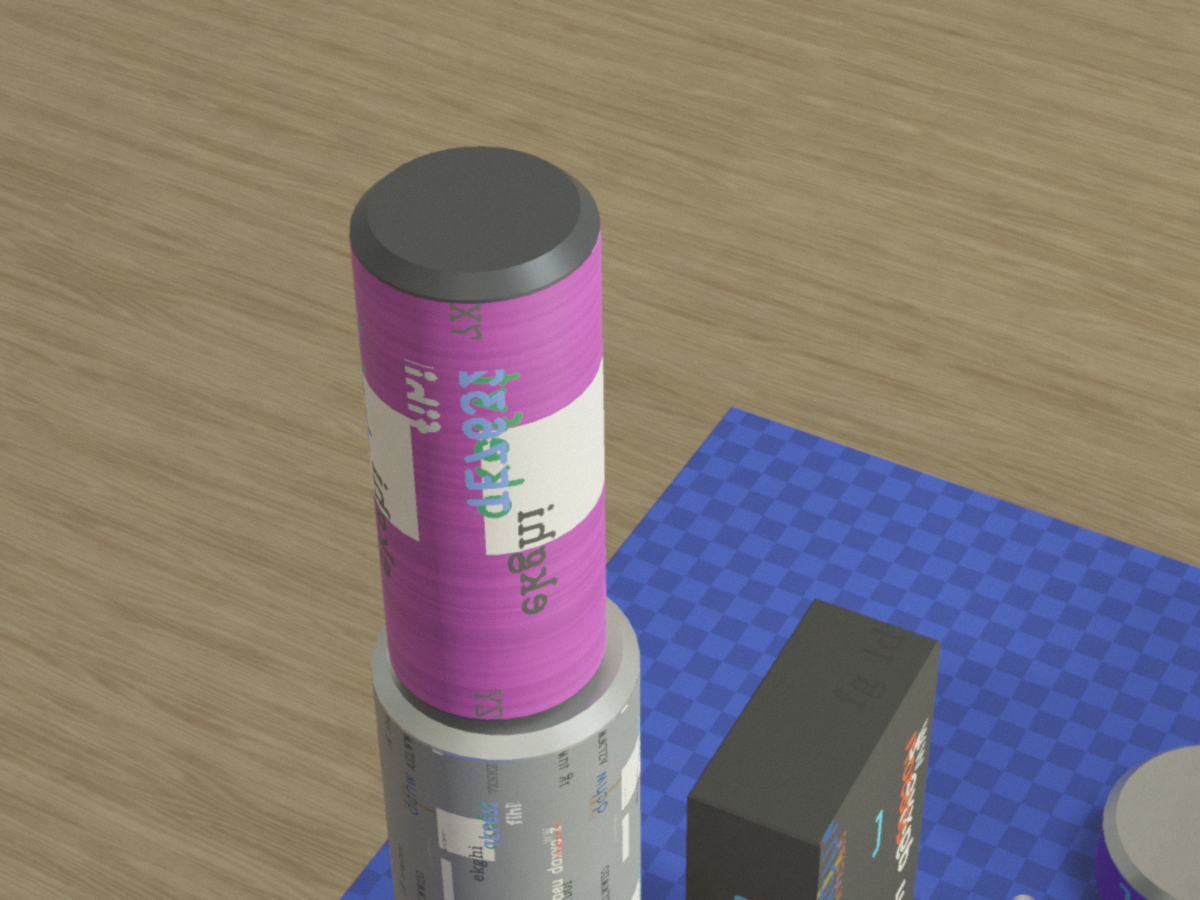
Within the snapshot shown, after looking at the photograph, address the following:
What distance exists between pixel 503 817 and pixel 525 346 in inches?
5.56

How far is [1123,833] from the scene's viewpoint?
0.904 metres

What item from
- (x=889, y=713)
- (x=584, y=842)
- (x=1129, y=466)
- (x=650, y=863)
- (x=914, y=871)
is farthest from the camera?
(x=1129, y=466)

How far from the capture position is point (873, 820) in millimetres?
765

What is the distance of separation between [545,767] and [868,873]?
0.641ft

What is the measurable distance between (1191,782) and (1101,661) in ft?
0.331

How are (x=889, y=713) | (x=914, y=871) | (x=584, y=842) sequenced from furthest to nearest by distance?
1. (x=914, y=871)
2. (x=889, y=713)
3. (x=584, y=842)

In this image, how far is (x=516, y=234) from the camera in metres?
0.538

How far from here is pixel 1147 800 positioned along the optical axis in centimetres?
91.5

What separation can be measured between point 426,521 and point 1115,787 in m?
0.428

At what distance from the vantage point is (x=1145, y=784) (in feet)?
3.020

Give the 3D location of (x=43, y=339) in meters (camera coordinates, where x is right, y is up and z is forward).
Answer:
(-0.529, 0.105, 2.468)

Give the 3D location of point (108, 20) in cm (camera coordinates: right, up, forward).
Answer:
(-54.8, 47.9, 289.2)

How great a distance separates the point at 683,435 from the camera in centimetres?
235.3

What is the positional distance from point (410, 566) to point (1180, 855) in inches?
16.14

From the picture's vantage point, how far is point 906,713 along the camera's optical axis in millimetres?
762

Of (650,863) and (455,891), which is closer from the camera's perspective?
(455,891)

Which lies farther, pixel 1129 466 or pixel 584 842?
pixel 1129 466

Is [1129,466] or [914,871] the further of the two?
[1129,466]

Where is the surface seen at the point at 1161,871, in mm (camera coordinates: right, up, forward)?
(193, -145, 891)

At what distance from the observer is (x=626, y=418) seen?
2.371 m

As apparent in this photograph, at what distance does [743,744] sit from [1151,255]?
1891 mm

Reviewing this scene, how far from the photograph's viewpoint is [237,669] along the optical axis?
2139 mm
